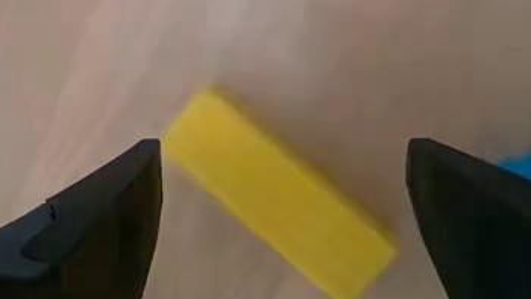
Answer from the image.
Query: What's the physical length of the yellow block? (in centimeters) Number only.
Result: 7.2
Query: What is the depth value of the yellow block? (in centimeters) Number only.
Result: 14.1
Query: Estimate the yellow block's real width, not how big it looks in the image. (in centimeters) Number only.
Result: 2.5
